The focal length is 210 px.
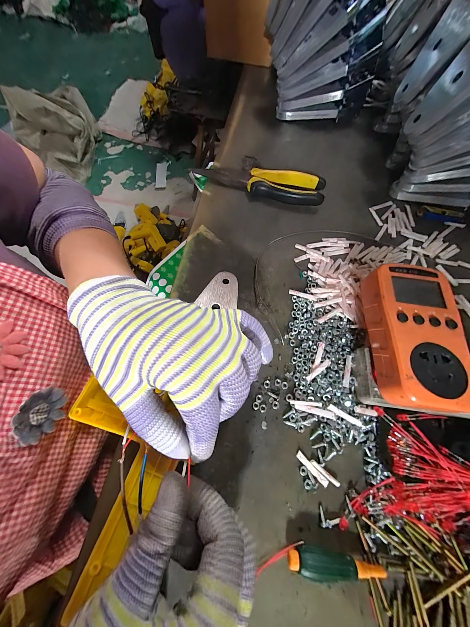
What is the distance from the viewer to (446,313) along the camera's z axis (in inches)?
7.28

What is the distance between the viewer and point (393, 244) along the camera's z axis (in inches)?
11.04

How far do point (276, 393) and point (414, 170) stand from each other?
1.080ft

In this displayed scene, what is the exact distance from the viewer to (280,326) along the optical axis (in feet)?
0.801

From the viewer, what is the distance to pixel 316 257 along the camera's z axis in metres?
0.268

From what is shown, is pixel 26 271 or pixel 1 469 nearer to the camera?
pixel 1 469

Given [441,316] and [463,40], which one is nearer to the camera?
[441,316]

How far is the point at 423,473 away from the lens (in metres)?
0.185

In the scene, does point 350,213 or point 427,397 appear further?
point 350,213

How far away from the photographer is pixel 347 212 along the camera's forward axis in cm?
29.2

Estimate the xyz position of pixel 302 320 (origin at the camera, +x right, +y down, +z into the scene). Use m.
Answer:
(0.077, 0.007, 0.242)

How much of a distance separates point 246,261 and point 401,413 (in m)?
0.226

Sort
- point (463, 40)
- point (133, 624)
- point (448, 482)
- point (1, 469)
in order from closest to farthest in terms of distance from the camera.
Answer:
point (133, 624) → point (1, 469) → point (448, 482) → point (463, 40)

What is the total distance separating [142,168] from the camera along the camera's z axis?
129.6cm

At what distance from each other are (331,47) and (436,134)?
0.190m

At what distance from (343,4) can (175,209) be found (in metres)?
1.179

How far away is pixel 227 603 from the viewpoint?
0.103 m

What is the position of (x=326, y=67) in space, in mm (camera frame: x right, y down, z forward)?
(131, -352, 293)

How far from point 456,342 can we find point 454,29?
0.324 metres

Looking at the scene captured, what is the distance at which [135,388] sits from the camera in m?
0.128

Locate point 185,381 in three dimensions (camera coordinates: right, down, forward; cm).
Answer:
(-2.7, 3.7, 11.6)

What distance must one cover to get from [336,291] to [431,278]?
0.082 meters

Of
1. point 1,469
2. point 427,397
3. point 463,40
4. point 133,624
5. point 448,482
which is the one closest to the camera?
point 133,624
